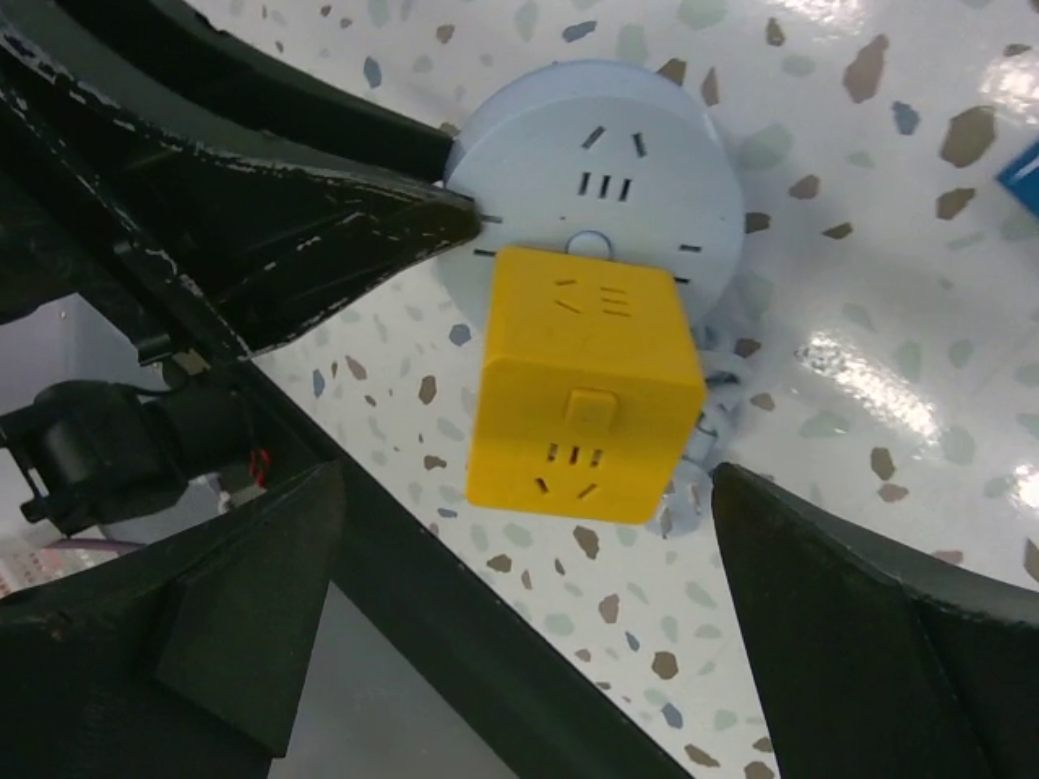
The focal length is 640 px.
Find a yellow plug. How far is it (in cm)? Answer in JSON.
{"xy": [593, 390], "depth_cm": 16.2}
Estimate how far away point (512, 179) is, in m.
0.188
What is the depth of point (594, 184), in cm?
18.8
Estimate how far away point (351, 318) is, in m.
0.403
